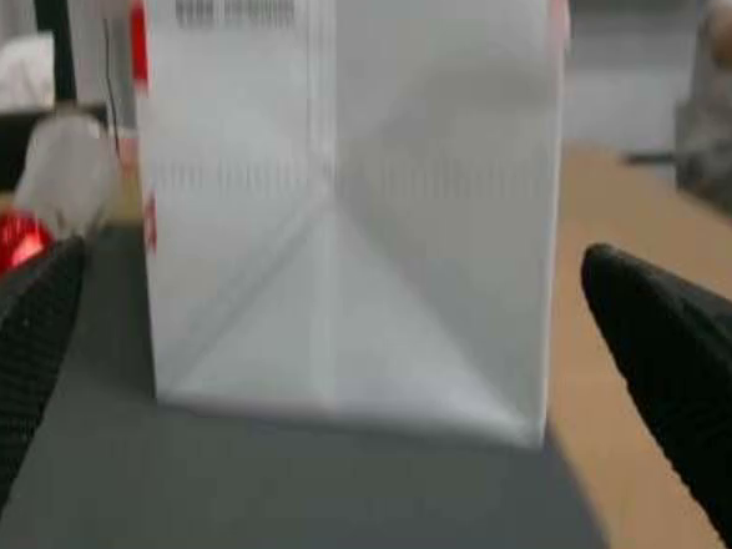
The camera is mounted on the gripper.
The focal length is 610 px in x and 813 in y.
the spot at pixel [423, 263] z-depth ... 27.9 centimetres
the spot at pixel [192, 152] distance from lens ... 27.6 centimetres
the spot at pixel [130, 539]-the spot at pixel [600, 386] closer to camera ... The spot at pixel [130, 539]
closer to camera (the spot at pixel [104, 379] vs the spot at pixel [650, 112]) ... The spot at pixel [104, 379]
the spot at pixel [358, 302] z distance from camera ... 28.7 centimetres
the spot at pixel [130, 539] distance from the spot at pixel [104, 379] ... 11.3 centimetres
